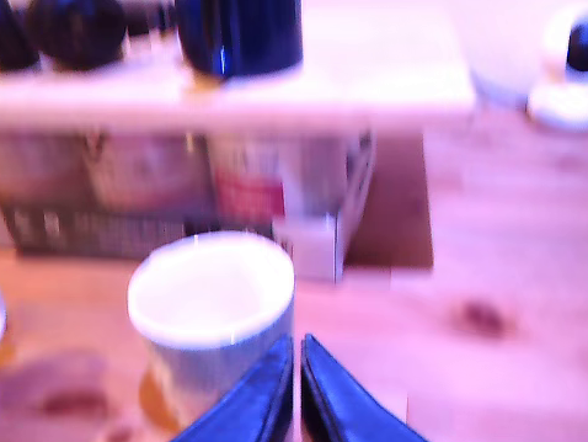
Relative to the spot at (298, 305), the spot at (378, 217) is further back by 93 millimeters.
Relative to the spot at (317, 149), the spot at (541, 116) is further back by 275 millimeters.
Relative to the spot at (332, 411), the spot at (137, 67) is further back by 347 millimeters.
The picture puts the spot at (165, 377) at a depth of 280 millimeters.
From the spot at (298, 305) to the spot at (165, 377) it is 141 millimeters.
